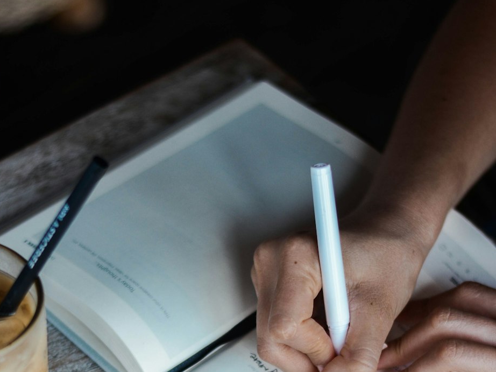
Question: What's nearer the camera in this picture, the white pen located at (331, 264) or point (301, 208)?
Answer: The white pen located at (331, 264)

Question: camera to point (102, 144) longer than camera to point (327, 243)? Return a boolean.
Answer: True

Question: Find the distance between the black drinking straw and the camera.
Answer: 52.8 cm

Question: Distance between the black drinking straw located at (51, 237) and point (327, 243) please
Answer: 15.7 cm

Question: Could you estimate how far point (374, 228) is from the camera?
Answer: 67.7 cm

